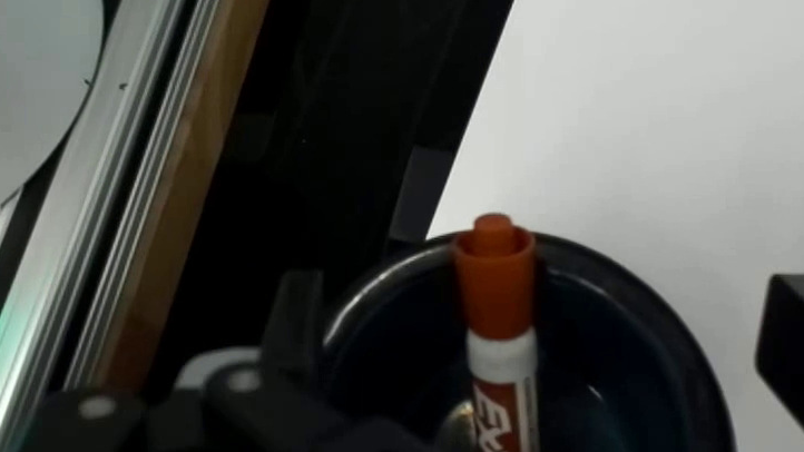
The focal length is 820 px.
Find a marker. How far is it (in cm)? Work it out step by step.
Pixel: (492, 251)
Opposite edges: (466, 353), (535, 351)
Apparent size = sqrt((535 - 466)**2 + (353 - 351)**2) = 69 px
True size ~ 1.6 cm
Distance from the camera = focal length * true size / apparent size = 820 * 1.6 / 69 = 19.0 cm
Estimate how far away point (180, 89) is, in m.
0.29
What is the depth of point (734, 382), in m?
0.27
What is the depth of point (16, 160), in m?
0.25
